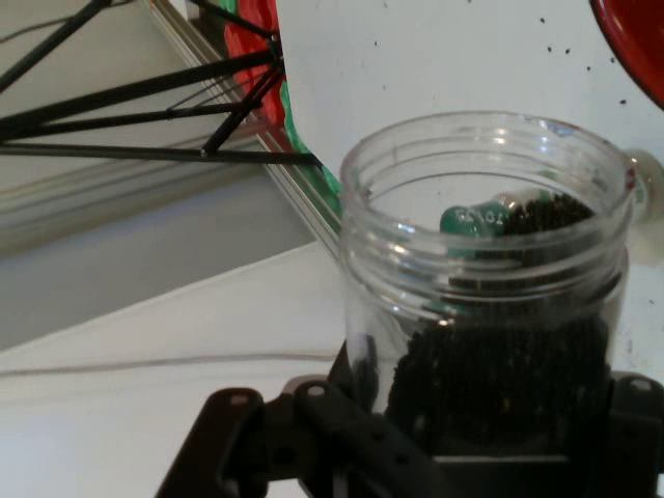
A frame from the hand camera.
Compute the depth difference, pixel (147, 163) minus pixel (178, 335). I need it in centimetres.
Approximately 23.9cm.

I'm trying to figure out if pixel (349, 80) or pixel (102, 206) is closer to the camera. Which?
Pixel (349, 80).

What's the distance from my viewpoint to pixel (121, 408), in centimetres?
Approximately 76.2cm.

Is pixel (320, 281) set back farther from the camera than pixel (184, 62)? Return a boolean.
False

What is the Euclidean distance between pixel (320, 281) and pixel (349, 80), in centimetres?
Approximately 36.2cm.

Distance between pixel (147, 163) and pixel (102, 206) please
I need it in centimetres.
Approximately 10.6cm.

